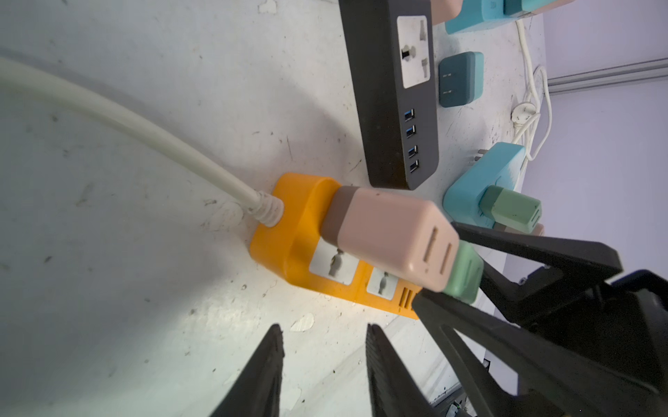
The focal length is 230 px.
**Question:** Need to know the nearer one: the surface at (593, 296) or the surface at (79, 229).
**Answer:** The surface at (79, 229)

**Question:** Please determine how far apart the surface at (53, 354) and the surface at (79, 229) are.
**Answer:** 4.0 centimetres

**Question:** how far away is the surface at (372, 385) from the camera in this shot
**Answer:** 8.7 centimetres

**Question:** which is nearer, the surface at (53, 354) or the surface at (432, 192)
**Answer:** The surface at (53, 354)

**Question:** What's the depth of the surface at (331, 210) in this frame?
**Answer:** 10.4 centimetres

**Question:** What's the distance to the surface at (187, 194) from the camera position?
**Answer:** 9.7 centimetres

